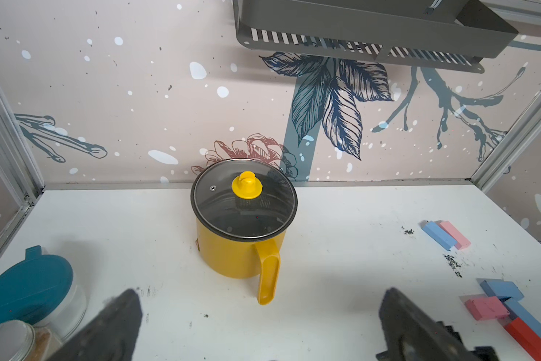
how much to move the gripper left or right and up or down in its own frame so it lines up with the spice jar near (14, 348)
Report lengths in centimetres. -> Left 22.4 centimeters, then down 15.7 centimeters.
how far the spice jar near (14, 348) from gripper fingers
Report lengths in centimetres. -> About 28.2 centimeters.
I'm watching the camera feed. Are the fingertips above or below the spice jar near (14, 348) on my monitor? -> Above.
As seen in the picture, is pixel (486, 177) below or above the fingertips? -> Above.
